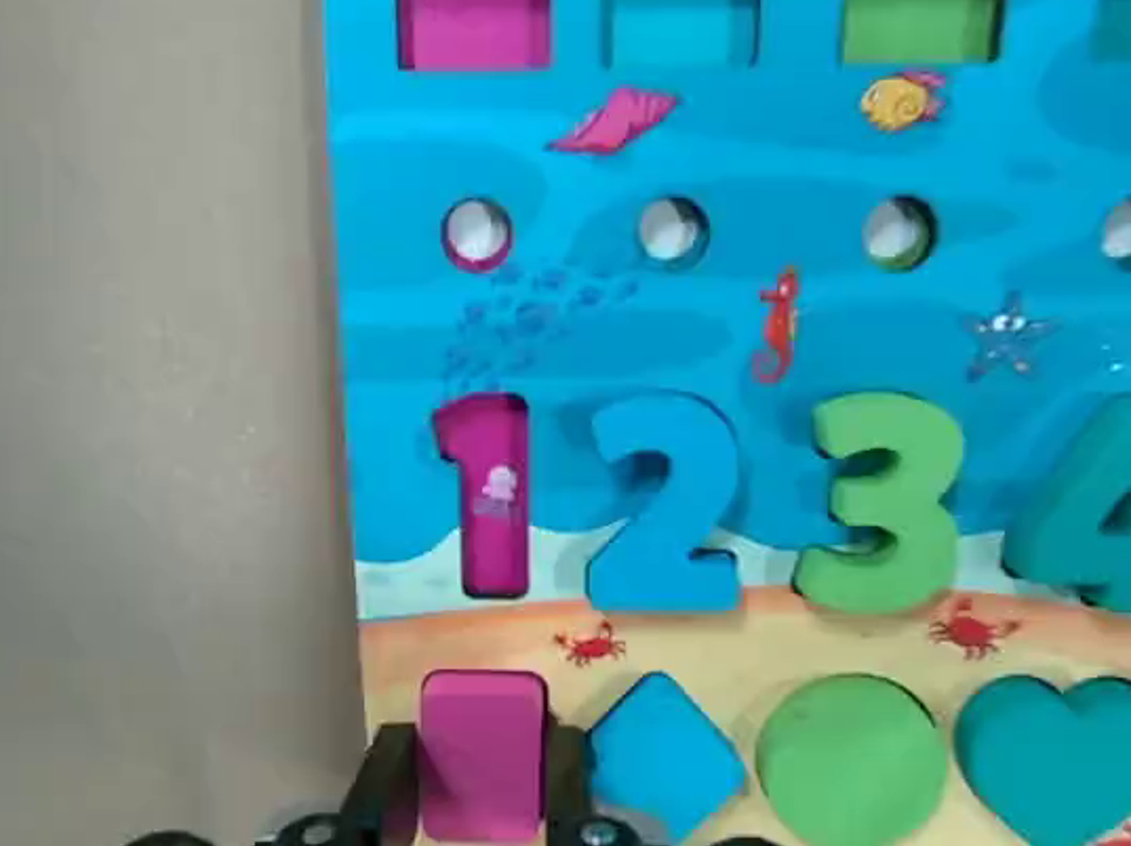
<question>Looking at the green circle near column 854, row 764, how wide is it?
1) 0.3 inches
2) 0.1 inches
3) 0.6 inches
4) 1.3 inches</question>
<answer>4)</answer>
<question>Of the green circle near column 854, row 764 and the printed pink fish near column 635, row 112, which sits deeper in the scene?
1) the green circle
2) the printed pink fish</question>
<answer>1)</answer>
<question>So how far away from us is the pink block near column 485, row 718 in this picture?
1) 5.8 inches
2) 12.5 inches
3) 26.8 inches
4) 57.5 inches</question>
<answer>1)</answer>
